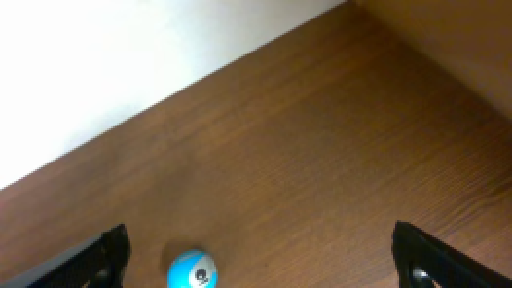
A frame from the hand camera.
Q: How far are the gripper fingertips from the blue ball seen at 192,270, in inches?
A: 9
